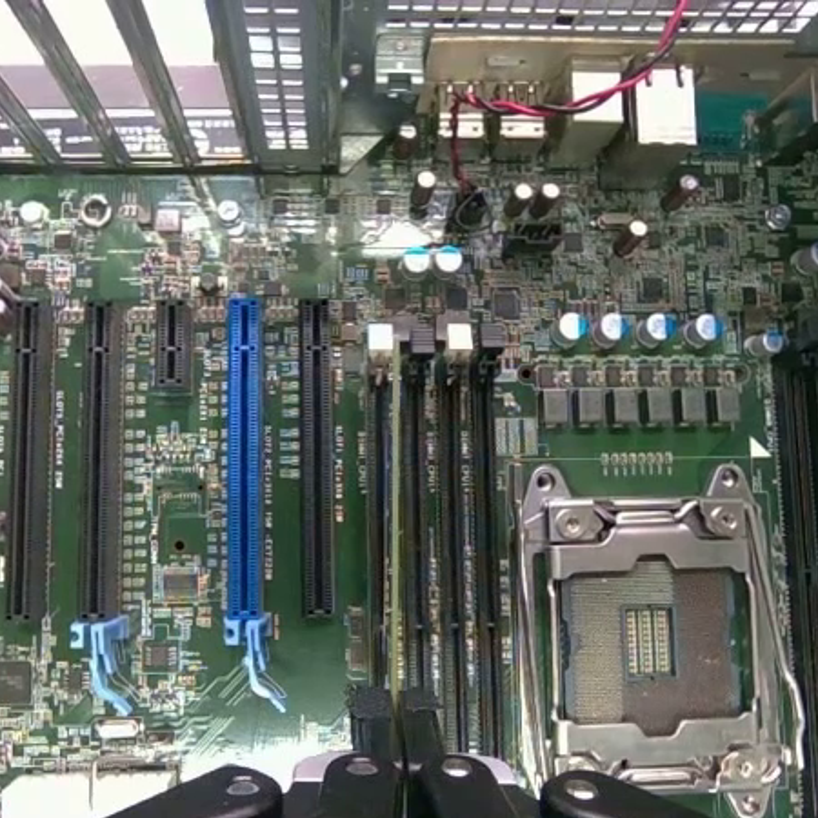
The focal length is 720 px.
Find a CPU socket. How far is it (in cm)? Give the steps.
Pixel: (657, 682)
Edges: (515, 646), (784, 640)
Apparent size = sqrt((784 - 515)^2 + (646 - 640)^2) = 269 px
True size ≈ 8.0 cm
Depth = focal length * true size / apparent size = 720 * 8.0 / 269 = 21.4 cm
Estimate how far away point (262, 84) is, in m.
0.175
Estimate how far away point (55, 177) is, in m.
0.216
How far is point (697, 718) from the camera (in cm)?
20.4
